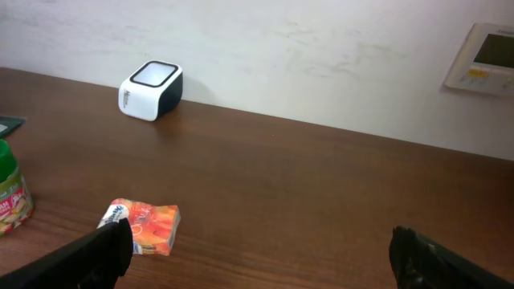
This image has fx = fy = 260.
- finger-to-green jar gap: 30.2cm.
